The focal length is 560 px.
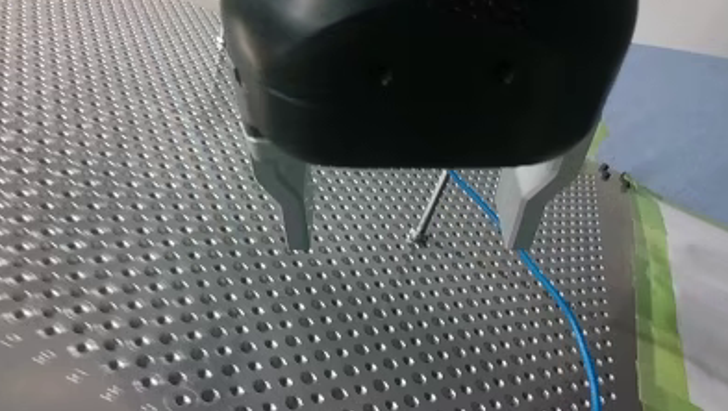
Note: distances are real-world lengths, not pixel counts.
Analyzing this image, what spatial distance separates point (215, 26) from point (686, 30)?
99.2cm

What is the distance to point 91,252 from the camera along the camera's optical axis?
35.6cm

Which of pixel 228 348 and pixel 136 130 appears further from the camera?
pixel 136 130

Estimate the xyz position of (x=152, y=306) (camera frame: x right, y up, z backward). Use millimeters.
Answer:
(-125, -60, -334)

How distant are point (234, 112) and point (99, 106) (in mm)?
129

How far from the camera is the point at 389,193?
544 mm

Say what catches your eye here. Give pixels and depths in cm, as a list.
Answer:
- post (432, 204): 47.7 cm

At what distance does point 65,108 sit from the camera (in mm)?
491

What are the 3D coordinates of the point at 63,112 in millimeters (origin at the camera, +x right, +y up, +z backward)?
(-256, 80, -485)

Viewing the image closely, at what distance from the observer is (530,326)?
43.6cm

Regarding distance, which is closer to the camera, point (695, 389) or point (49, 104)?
point (695, 389)

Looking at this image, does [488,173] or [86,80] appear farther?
[488,173]

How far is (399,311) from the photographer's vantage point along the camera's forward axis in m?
0.403

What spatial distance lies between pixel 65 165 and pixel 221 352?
8.12 inches

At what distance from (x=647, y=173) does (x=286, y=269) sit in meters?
0.784

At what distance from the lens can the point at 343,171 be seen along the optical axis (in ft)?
1.808

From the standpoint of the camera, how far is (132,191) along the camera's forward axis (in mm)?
422

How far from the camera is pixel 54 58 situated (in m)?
0.561
